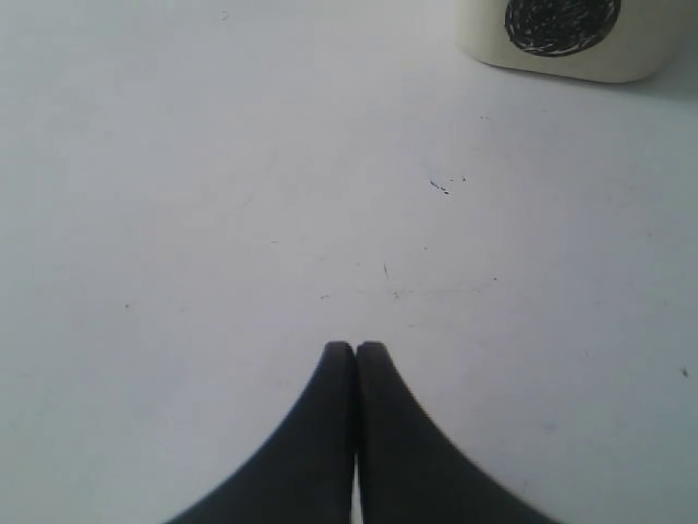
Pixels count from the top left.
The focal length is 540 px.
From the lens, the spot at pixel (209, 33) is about 17.1 inches away.
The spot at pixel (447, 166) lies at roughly 12.8 inches from the camera.
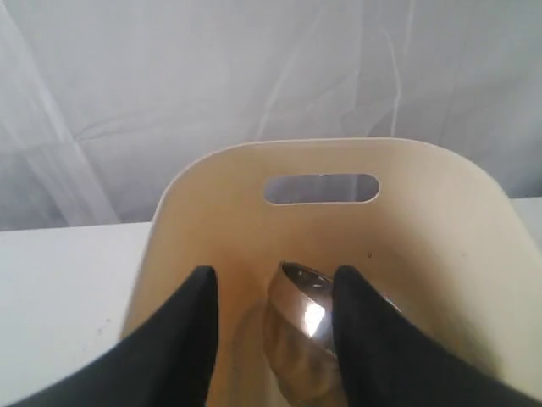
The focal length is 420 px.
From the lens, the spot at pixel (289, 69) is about 14.0 inches away.
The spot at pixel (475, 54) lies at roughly 14.0 inches from the camera.
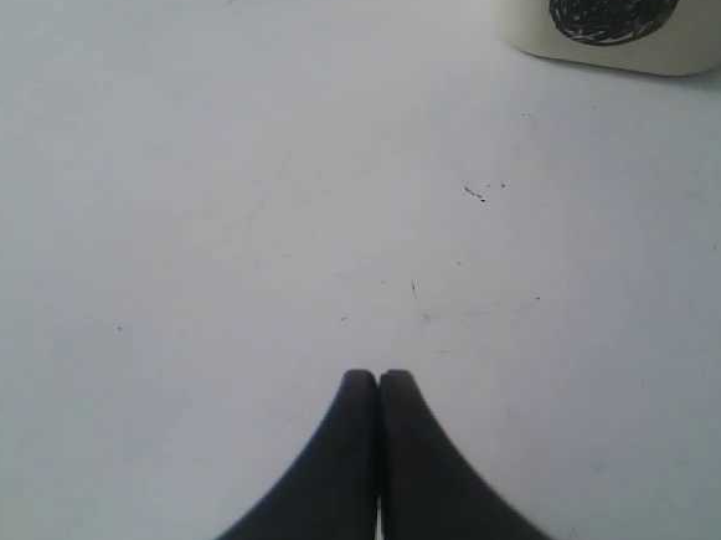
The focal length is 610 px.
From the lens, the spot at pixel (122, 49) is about 15.9 inches away.
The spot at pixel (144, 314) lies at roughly 10.3 inches from the camera.
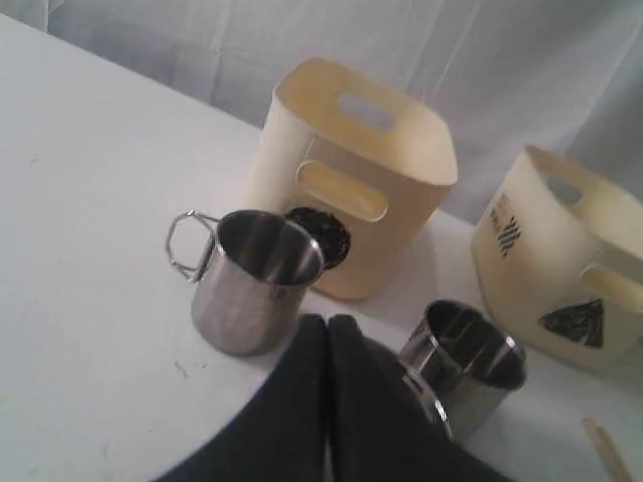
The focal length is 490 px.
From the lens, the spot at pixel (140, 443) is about 11.1 inches away.
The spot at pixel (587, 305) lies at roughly 19.7 inches from the camera.
